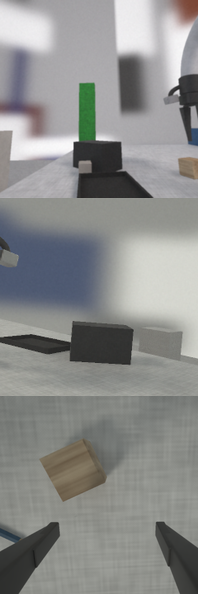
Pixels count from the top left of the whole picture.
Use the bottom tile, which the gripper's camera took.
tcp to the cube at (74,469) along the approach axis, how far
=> 38mm
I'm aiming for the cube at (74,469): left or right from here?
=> left
